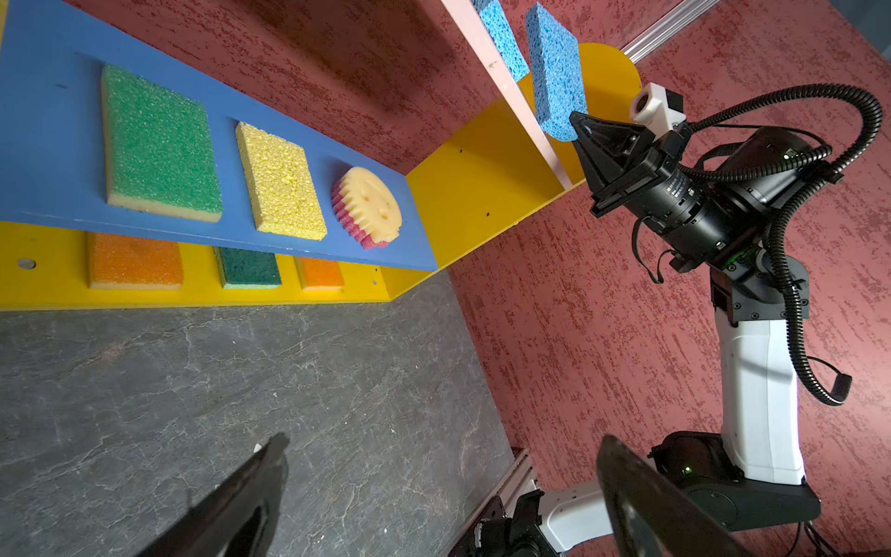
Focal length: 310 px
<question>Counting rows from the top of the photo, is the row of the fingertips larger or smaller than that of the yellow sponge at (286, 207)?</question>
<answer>The row number is larger for the fingertips.</answer>
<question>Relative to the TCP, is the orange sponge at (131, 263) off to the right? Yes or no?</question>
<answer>No.</answer>
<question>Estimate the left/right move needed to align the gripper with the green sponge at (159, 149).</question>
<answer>8.8 inches left, roughly.</answer>
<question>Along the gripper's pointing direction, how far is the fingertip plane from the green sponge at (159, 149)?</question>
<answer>8.3 inches more.</answer>
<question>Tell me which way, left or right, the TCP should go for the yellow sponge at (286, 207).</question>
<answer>Left, that's it.</answer>
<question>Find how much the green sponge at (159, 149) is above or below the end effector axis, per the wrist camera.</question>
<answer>The green sponge at (159, 149) is 2.4 inches up.</answer>
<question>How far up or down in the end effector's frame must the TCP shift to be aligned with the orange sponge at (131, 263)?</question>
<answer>It's 1.7 inches down in the gripper's frame.</answer>
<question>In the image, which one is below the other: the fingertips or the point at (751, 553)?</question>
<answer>In the image, the point at (751, 553) is below the fingertips.</answer>
